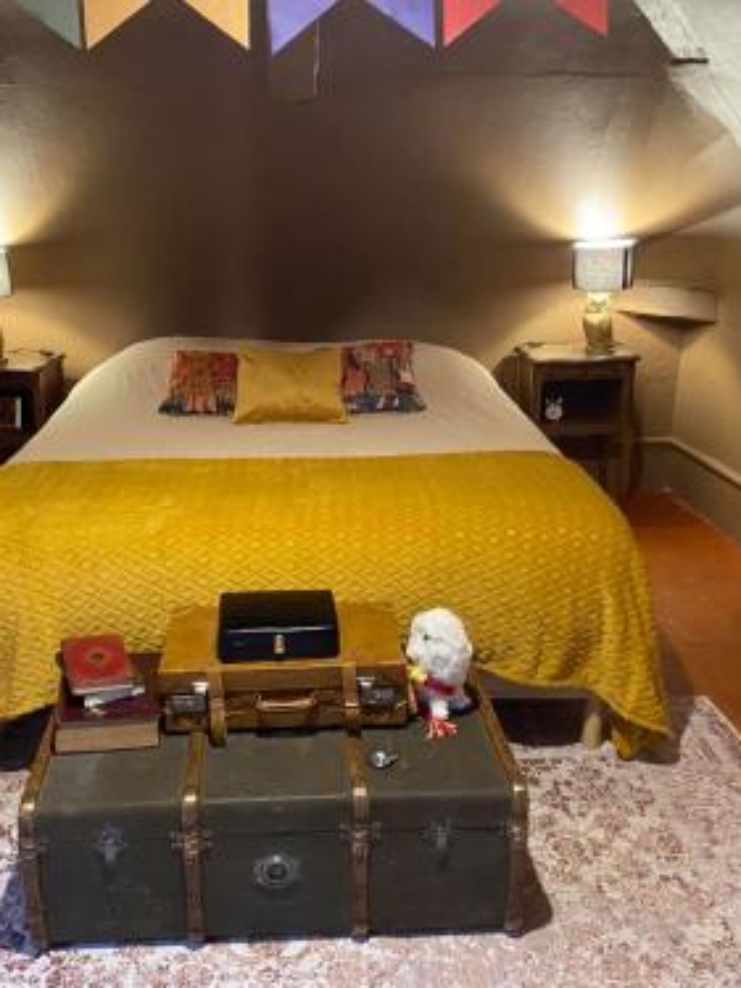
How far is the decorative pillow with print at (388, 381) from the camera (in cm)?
351.0
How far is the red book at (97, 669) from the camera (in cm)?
203.3
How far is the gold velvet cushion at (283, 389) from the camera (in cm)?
341.8
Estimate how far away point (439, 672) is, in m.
2.000
